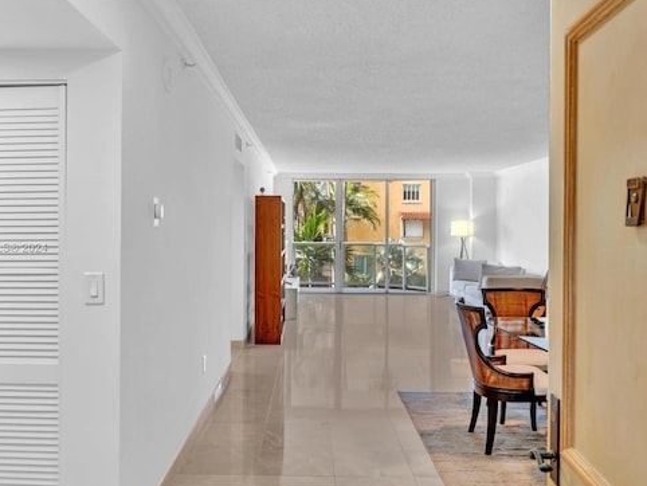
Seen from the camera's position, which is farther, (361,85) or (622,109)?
(361,85)

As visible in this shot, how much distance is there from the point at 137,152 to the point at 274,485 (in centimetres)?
192

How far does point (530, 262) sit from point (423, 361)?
4.40 metres

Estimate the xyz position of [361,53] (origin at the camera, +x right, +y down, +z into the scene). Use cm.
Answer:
(23, -117, 373)

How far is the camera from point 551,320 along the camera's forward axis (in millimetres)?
1441

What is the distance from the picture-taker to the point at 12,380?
2.44 meters

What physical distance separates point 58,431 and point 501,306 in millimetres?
3469

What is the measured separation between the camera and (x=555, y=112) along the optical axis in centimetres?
138

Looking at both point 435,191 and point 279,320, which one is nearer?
point 279,320

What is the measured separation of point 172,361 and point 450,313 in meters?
6.93

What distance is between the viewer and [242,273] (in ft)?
21.9

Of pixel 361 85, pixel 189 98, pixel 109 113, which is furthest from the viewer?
pixel 361 85

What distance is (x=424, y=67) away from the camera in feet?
13.6

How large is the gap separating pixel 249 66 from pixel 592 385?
11.0 feet

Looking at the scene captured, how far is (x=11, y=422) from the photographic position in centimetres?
244

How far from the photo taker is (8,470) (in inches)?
95.6

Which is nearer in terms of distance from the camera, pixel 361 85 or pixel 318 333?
pixel 361 85

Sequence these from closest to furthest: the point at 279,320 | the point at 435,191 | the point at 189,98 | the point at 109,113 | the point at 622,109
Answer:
1. the point at 622,109
2. the point at 109,113
3. the point at 189,98
4. the point at 279,320
5. the point at 435,191

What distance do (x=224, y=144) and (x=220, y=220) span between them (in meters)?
0.67

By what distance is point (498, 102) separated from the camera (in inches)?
209

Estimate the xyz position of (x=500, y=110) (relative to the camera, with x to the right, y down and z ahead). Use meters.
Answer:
(1.64, -1.23, 5.69)

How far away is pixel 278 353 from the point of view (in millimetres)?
6551

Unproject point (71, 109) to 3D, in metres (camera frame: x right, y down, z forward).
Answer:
(-1.01, -0.53, 2.39)
